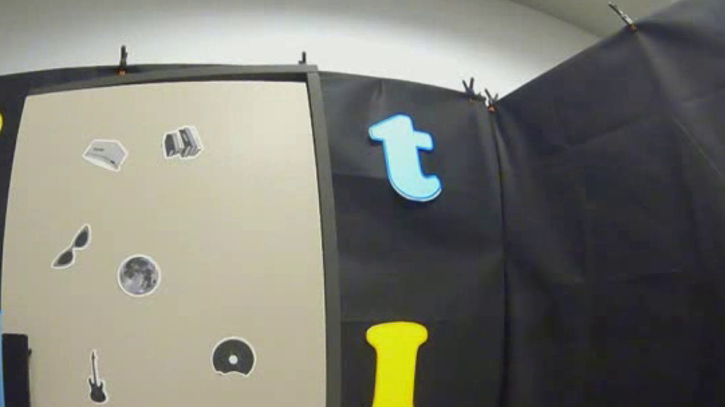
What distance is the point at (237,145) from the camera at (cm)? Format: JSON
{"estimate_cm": 45.9}

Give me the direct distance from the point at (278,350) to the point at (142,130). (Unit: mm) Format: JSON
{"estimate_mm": 312}

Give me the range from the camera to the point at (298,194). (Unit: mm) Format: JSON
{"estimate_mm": 460}

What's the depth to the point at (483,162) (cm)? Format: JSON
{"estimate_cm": 129.4}

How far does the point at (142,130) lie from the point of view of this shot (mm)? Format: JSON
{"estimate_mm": 430}

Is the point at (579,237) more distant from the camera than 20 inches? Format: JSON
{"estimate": true}

